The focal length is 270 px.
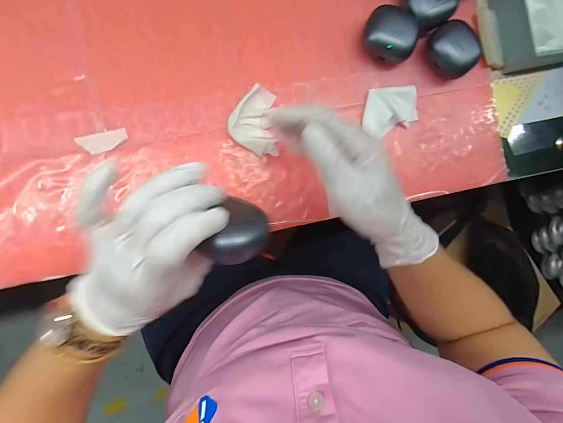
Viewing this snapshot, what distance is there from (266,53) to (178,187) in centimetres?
20.9

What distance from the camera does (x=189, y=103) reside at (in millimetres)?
283

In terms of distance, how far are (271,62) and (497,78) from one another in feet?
0.93

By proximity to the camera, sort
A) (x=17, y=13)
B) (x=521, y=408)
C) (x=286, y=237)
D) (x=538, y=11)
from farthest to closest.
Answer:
(x=286, y=237), (x=538, y=11), (x=17, y=13), (x=521, y=408)

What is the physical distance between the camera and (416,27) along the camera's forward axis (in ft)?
0.94

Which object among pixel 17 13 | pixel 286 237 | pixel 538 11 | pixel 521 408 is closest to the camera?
pixel 521 408

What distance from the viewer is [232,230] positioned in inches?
6.57

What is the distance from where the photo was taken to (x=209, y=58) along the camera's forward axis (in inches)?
11.24

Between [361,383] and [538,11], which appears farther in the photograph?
[538,11]

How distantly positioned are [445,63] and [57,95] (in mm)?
402

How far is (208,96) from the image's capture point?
0.28 metres

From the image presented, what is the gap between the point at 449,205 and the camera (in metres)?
0.59

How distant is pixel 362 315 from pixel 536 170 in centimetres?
30.9

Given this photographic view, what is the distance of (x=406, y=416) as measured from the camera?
18.3cm

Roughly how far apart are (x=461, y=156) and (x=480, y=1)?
0.20 m

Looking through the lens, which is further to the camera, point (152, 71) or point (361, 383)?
point (152, 71)

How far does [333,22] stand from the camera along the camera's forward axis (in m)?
0.30

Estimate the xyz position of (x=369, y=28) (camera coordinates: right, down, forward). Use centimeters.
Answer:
(9.5, -19.7, 29.1)

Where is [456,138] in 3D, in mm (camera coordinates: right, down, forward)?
(207, -86, 321)

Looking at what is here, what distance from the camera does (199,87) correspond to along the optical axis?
284mm

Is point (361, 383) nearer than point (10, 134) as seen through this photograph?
Yes

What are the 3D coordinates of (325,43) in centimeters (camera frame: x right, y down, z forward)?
(4.9, -18.8, 30.4)

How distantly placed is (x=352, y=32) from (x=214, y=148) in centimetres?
20.4
